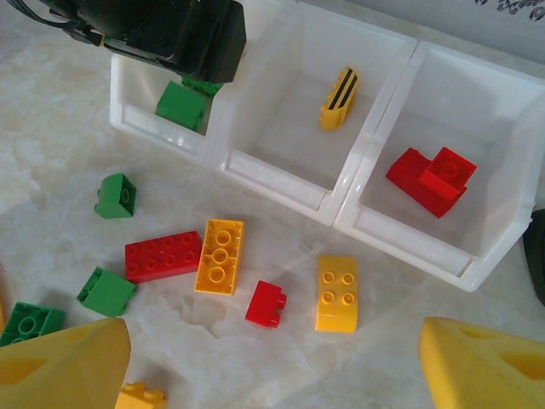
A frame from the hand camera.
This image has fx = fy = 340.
If the arm reached for the image centre instead of the red lego at 169,256, which way would it be off from the red lego at 169,256, left or right?
right
If a tool sits on the right side of the red lego at 169,256 in the camera's view and pushes it sideways, will the red lego at 169,256 move away from the gripper?
yes
